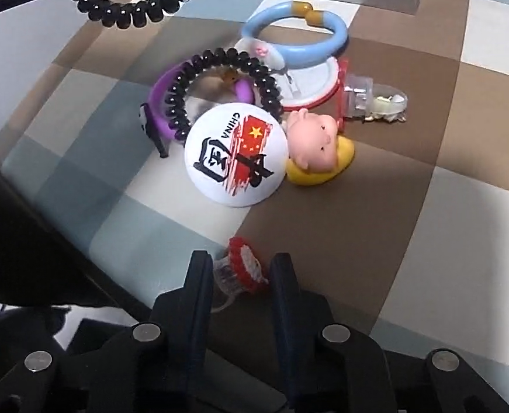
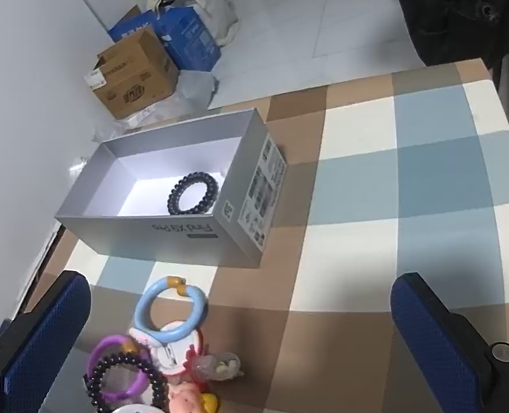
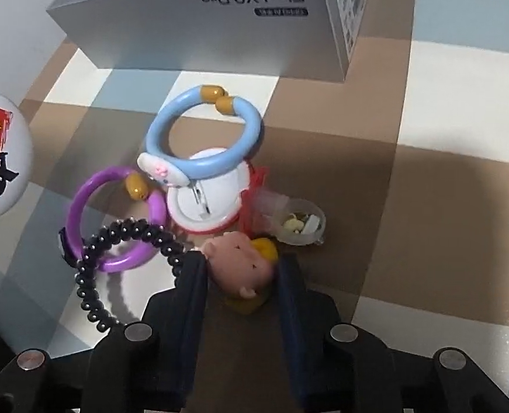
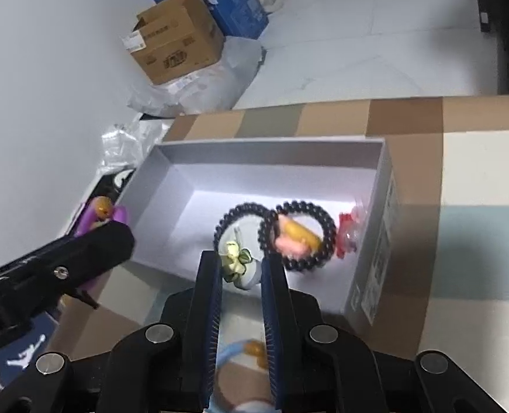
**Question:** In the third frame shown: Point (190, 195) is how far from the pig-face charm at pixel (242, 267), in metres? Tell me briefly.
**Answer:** Estimated: 0.054 meters.

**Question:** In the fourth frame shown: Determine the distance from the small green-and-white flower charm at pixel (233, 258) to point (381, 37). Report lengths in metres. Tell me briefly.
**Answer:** roughly 1.114 meters

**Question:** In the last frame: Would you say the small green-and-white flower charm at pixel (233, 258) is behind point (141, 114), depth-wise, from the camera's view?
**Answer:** No.

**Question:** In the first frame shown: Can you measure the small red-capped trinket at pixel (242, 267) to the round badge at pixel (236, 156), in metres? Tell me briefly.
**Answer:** Estimated: 0.044 meters.

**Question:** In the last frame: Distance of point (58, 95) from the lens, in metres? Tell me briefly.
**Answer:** Approximately 0.938 meters.

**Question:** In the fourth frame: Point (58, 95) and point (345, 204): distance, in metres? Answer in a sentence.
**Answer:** My estimate is 1.013 meters.

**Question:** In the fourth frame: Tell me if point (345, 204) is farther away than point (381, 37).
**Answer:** No.

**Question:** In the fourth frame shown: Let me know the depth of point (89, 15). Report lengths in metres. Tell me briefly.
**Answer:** 0.964 meters from the camera.

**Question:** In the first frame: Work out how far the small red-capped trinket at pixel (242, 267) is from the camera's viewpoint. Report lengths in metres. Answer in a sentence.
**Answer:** It's about 0.120 meters away.

